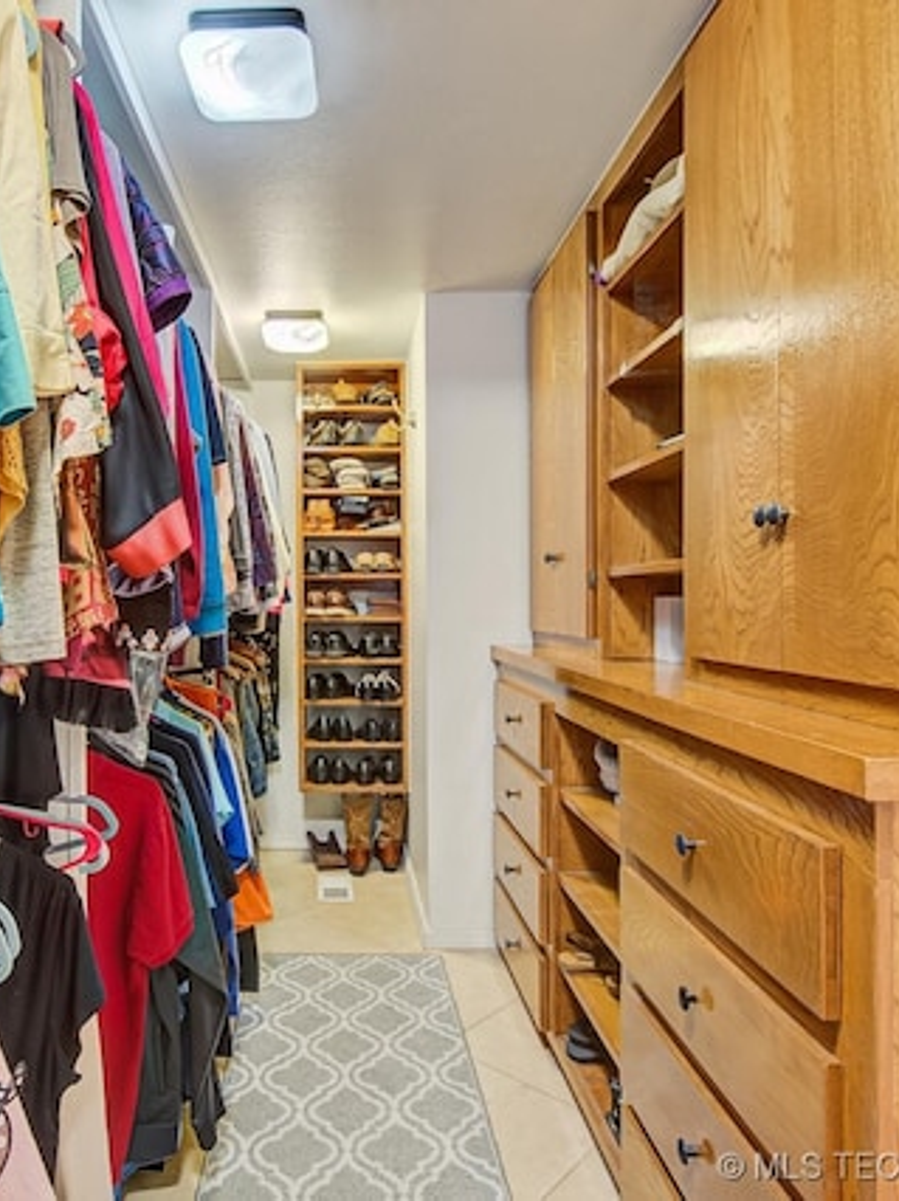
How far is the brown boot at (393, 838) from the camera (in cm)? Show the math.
Edges: (393, 795), (387, 871)
Actual size ≈ 33.4 cm
Size in pixels = √((393 - 387)² + (871 - 795)²) = 76 px
Focal length ≈ 830 px
Depth = focal length · actual size / size in pixels = 830 · 33.4 / 76 = 364.8 cm
